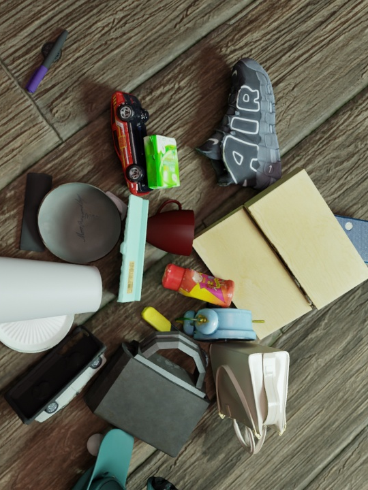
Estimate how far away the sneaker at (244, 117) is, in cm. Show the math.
Opposite edges: (244, 57), (257, 189)
Actual span parallel to the image plane ≈ 25.2 cm
Span in pixels = sqrt((257 - 244)^2 + (189 - 57)^2) = 133 px
Focal length ≈ 630 px
Depth = focal length * actual span / span in pixels = 630 * 25.2 / 133 = 119.4 cm
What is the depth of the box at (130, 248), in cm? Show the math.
Opposite edges: (137, 196), (128, 302)
Actual span parallel to the image plane ≈ 19.1 cm
Span in pixels = sqrt((137 - 128)^2 + (302 - 196)^2) = 106 px
Depth = focal length * actual span / span in pixels = 630 * 19.1 / 106 = 113.5 cm
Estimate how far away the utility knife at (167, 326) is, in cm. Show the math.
Opposite edges: (141, 311), (208, 362)
Actual span parallel to the image plane ≈ 16.1 cm
Span in pixels = sqrt((208 - 141)^2 + (362 - 311)^2) = 84 px
Depth = focal length * actual span / span in pixels = 630 * 16.1 / 84 = 120.8 cm
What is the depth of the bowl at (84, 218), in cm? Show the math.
Opposite edges: (37, 223), (121, 223)
Actual span parallel to the image plane ≈ 15.0 cm
Span in pixels = 121 - 37 = 84 px
Depth = focal length * actual span / span in pixels = 630 * 15.0 / 84 = 112.5 cm
